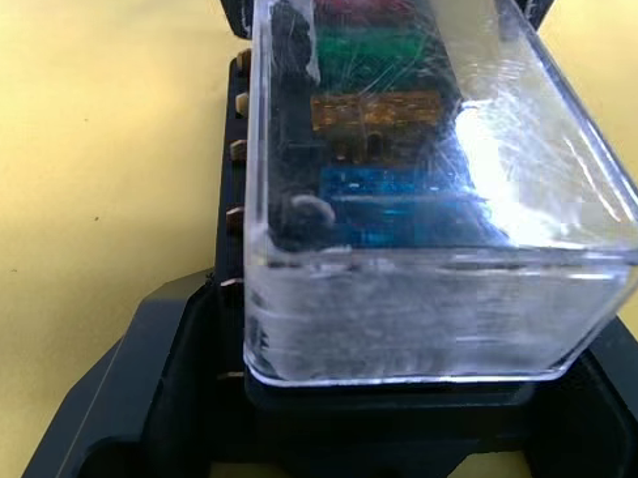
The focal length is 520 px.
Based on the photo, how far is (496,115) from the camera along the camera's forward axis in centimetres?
7.0

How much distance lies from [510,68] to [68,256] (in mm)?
86

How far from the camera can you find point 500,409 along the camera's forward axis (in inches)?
2.71

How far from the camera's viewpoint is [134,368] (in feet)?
0.200

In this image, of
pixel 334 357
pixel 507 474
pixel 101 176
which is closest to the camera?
pixel 334 357

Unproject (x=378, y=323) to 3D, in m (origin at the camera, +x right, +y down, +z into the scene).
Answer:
(0.007, 0.009, 0.057)

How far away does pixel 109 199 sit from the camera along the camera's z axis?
0.110 metres

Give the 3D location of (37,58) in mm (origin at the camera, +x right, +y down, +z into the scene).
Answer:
(-77, -49, 138)

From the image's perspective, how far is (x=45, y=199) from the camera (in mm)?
109

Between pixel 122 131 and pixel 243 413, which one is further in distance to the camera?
pixel 122 131

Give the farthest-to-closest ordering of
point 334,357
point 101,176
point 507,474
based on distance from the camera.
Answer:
point 101,176
point 507,474
point 334,357

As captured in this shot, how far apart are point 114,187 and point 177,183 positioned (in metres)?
0.014

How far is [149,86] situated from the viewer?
13.2 centimetres

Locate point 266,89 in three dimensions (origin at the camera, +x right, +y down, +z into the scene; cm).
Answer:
(-0.8, -2.1, 7.3)

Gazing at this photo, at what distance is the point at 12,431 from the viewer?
0.080 metres

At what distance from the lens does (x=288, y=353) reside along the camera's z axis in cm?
6.0

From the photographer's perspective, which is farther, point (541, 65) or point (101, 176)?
point (101, 176)

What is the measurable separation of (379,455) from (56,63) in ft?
0.420

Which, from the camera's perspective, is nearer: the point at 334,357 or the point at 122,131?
the point at 334,357

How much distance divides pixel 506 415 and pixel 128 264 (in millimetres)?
73

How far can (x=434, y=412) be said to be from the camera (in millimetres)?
68

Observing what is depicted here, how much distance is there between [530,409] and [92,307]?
76 millimetres
